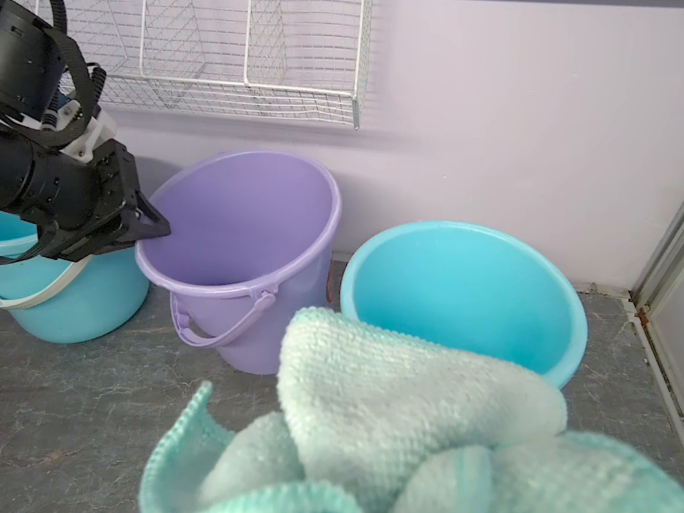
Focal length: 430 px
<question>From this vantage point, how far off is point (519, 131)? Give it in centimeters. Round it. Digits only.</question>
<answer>61</answer>
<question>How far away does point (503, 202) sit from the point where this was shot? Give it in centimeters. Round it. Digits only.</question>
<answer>67</answer>
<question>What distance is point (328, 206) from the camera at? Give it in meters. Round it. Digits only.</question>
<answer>0.47</answer>
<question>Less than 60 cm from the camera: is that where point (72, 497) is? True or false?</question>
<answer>true</answer>
